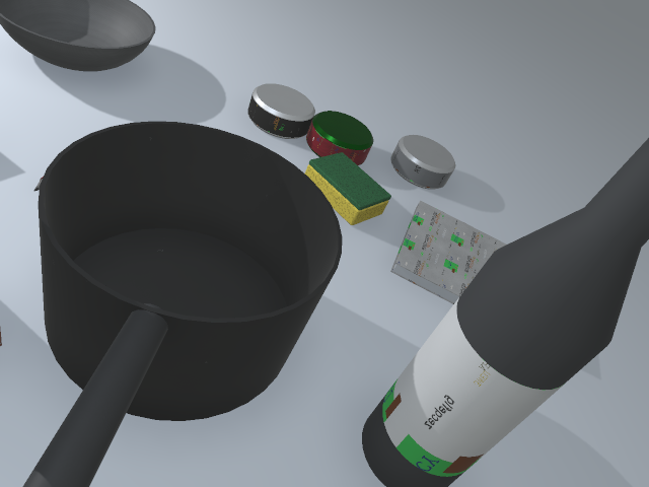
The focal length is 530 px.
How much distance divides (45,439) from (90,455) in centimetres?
14.9

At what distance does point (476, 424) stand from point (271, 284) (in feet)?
0.75

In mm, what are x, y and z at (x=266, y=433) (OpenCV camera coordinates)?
(-42, 137, 379)

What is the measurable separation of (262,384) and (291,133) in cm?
37.9

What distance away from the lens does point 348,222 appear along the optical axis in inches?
23.38

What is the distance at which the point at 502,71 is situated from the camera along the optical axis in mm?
1227

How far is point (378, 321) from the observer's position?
1.639 ft

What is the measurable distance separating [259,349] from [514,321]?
15.4 centimetres

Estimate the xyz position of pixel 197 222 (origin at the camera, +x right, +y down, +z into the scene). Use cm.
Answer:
(-11.9, -1.9, 49.1)

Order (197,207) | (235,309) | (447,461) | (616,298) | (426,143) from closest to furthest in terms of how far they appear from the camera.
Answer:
1. (616,298)
2. (447,461)
3. (235,309)
4. (197,207)
5. (426,143)

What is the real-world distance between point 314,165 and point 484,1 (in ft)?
4.71

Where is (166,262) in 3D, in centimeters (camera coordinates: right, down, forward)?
(-13.7, 1.6, 45.9)

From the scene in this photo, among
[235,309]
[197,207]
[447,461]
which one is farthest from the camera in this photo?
[197,207]

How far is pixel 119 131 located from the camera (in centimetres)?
39.1

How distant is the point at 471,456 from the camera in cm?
33.8

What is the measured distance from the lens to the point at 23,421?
0.33m

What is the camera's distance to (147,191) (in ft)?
1.48

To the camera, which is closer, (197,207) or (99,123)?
(197,207)

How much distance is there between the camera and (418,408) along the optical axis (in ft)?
1.10

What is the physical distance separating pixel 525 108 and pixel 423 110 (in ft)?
1.04

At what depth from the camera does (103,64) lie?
60.8cm

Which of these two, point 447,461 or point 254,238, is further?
point 254,238

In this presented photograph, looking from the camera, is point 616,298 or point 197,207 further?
point 197,207
